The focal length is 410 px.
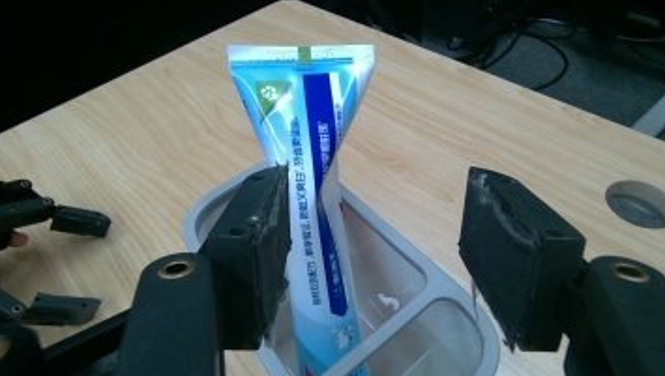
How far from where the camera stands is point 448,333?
0.170 m

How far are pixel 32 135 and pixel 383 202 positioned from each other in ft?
1.306

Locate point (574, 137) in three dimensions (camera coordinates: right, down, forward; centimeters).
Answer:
(22.4, -4.7, 36.9)

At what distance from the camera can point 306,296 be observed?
6.80 inches

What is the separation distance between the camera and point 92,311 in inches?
11.30

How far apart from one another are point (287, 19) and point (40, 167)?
360mm

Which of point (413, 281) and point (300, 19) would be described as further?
point (300, 19)

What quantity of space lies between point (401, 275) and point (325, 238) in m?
0.046

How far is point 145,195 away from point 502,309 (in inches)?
14.03

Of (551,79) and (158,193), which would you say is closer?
(158,193)

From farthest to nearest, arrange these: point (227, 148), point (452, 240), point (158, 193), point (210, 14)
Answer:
point (210, 14) → point (227, 148) → point (158, 193) → point (452, 240)

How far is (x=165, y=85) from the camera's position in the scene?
19.53 inches

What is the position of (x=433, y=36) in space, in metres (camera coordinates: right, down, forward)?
(0.395, -0.591, 1.567)

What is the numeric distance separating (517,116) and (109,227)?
1.265ft

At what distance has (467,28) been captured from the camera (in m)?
1.524

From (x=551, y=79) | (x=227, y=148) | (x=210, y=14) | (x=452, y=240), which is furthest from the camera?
(x=551, y=79)

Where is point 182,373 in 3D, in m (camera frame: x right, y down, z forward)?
(-0.019, 0.023, 0.051)

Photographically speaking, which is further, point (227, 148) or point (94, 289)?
point (227, 148)

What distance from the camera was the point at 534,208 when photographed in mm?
82

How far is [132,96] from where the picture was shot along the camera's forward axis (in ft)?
1.599

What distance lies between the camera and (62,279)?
324 millimetres

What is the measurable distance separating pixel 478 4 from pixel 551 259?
163.3 centimetres

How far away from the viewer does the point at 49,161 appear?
423mm
